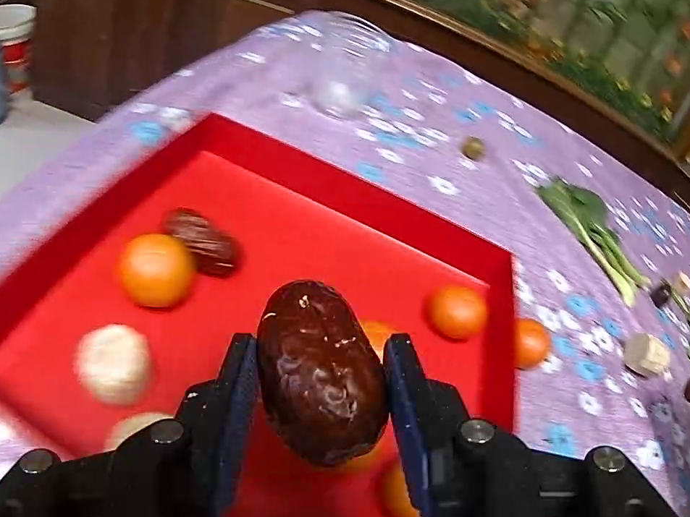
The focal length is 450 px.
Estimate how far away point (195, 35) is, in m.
1.377
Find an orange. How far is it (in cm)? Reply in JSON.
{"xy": [156, 266], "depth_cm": 19.1}
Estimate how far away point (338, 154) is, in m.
0.370
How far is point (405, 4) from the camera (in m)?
1.170
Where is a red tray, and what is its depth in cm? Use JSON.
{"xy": [301, 217], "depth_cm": 29.1}
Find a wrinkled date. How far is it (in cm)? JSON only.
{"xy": [321, 374], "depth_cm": 9.9}
